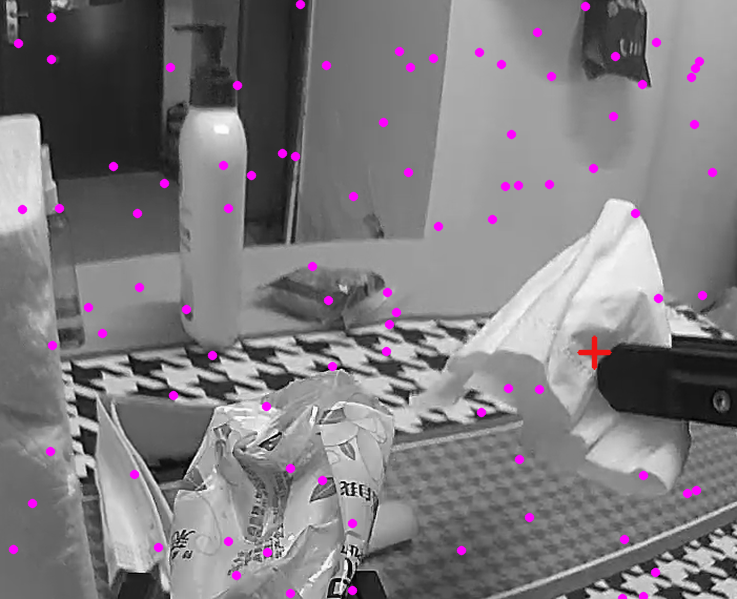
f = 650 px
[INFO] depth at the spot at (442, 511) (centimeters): 29
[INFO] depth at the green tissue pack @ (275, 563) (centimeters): 10
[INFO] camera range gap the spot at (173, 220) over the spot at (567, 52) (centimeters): 142
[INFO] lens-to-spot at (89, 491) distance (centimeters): 26
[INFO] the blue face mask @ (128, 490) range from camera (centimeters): 23
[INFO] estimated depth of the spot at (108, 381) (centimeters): 35
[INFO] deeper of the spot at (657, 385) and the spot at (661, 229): spot at (661, 229)
